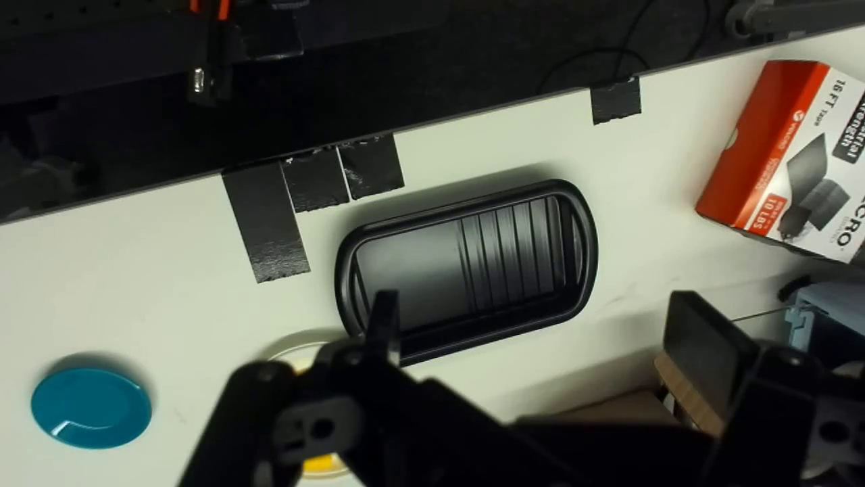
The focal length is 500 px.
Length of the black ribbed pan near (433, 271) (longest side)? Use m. roughly 0.256 m
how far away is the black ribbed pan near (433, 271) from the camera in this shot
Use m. roughly 0.485 m
